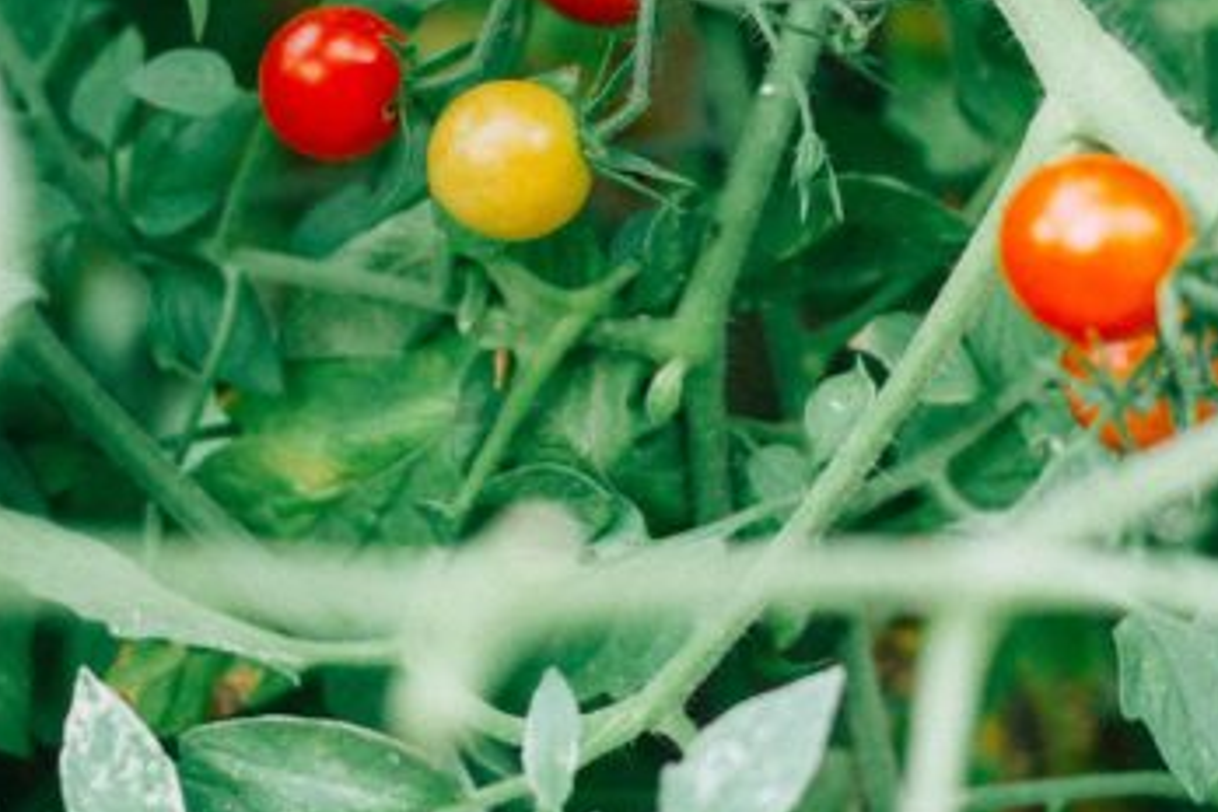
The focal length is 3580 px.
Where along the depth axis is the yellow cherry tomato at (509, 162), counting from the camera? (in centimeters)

Its depth is about 54.2 cm.

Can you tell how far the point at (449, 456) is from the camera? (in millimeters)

Estimated at 574 mm.

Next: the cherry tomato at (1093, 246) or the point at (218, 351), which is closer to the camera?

The cherry tomato at (1093, 246) is closer to the camera.

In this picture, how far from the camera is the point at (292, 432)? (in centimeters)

Depth: 58.6 cm.

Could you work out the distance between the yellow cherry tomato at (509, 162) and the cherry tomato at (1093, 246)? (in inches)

Roughly 4.7 in.

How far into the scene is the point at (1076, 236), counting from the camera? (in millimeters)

Its depth is about 450 mm.

